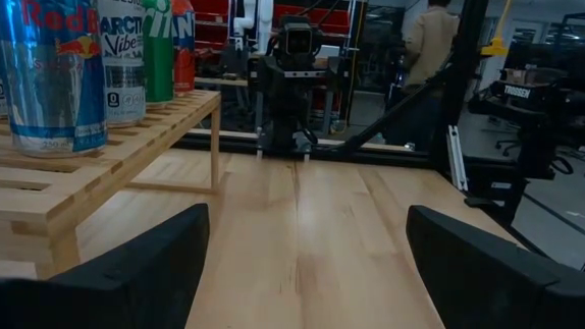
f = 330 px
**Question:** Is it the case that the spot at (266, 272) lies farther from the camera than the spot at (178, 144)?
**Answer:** No.

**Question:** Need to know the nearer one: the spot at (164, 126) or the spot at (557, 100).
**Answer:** spot at (164, 126)

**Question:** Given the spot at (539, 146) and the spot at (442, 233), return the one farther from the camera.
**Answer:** spot at (539, 146)

